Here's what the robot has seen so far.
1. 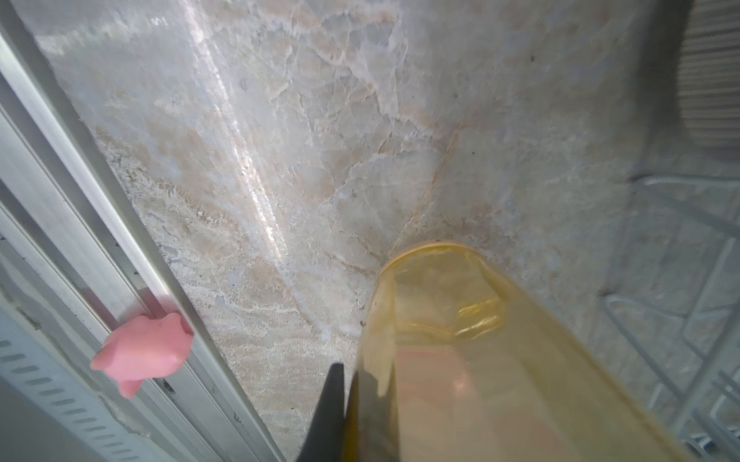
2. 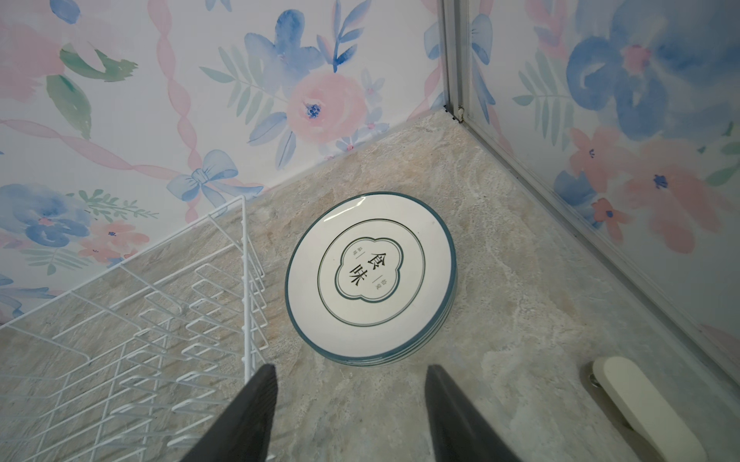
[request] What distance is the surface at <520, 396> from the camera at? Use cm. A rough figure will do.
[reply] 22
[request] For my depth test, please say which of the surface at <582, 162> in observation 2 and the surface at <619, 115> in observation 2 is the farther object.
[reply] surface at <582, 162> in observation 2
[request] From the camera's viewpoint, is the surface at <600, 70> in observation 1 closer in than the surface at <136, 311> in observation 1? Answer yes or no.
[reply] yes
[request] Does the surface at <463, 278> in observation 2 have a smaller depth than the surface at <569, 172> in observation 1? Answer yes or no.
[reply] no
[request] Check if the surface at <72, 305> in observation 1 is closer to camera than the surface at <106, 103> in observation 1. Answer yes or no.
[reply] no
